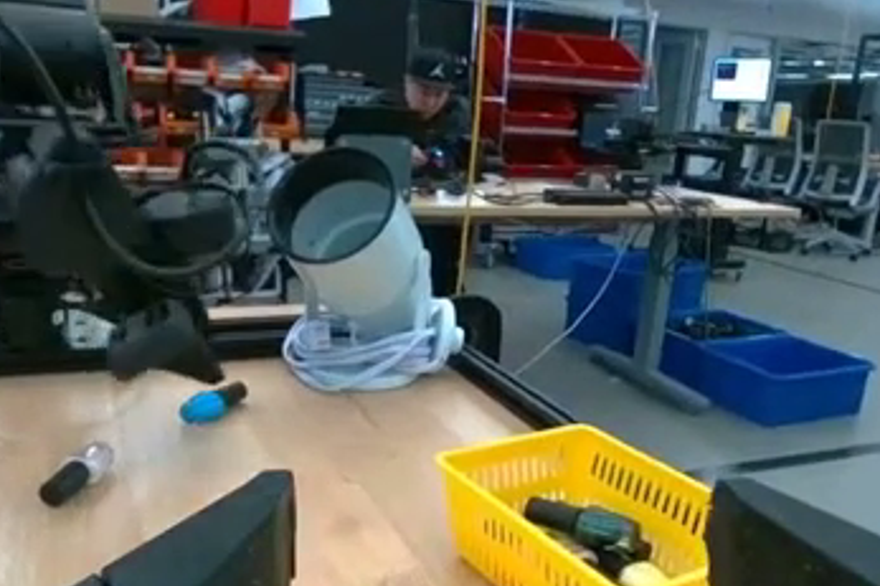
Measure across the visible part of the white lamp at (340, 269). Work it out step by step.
Actual size ~ 19.7 cm
Opposite edges: (294, 169), (394, 386)
Apparent size = sqrt((394 - 294)**2 + (386 - 169)**2) = 239 px
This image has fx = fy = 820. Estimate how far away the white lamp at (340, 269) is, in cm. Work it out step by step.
Distance = focal length * actual size / apparent size = 820 * 19.7 / 239 = 67.6 cm
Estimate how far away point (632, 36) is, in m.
5.132
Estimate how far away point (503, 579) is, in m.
0.412
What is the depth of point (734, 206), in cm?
280.6
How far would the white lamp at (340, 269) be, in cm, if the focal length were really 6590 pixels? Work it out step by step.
Distance = focal length * actual size / apparent size = 6590 * 19.7 / 239 = 543.2 cm
